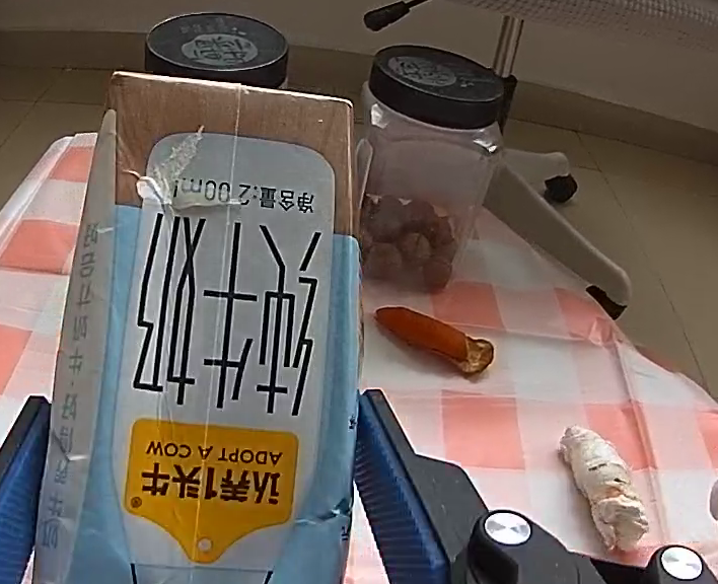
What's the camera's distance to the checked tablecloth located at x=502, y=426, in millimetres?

I'd say 404 mm.

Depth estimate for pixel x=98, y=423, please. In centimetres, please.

Pixel x=98, y=423 sits about 9.1 cm away.

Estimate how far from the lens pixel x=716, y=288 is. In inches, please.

Pixel x=716, y=288 sits about 41.4 in away.

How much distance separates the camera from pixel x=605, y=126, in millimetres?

I'd estimate 1384 mm.

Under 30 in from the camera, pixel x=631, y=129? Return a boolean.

False

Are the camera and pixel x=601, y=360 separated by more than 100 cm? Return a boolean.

False

